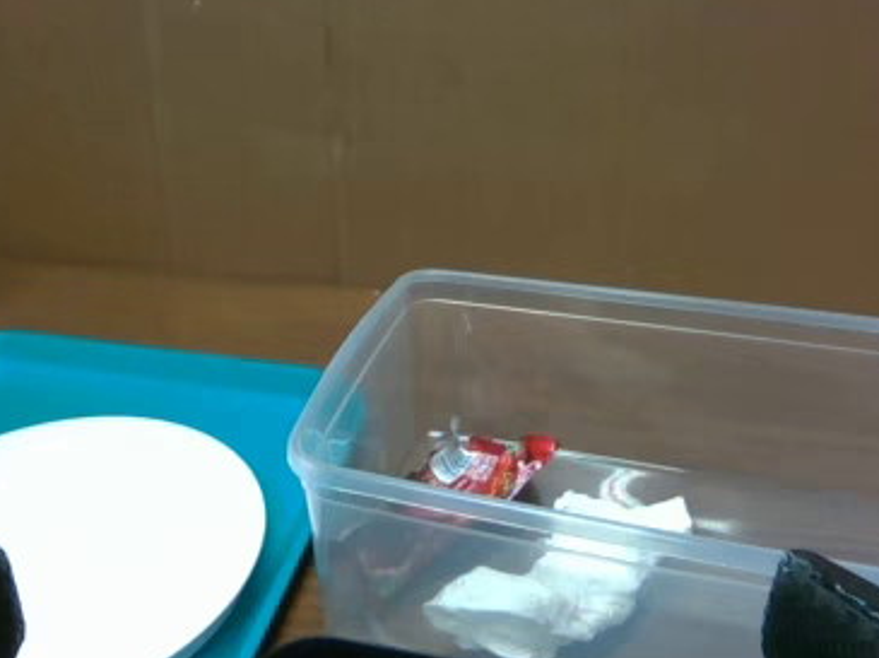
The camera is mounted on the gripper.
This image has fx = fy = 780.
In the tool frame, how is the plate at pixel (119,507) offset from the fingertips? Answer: left 132 mm, down 176 mm, forward 230 mm
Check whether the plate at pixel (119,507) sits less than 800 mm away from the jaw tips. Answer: yes
